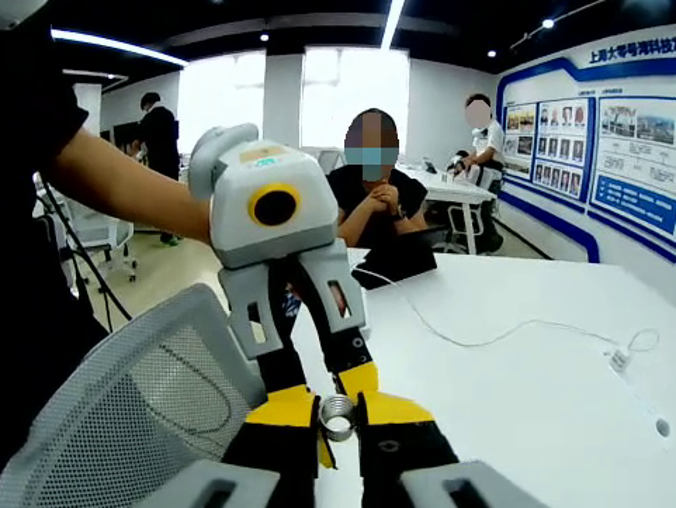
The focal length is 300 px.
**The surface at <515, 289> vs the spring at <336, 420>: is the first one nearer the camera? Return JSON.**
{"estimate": false}

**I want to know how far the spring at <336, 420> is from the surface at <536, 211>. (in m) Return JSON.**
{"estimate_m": 3.90}

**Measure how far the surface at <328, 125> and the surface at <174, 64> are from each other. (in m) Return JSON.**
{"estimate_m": 3.27}

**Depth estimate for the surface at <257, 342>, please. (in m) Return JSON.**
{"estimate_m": 0.15}

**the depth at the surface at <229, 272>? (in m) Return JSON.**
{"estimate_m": 0.18}

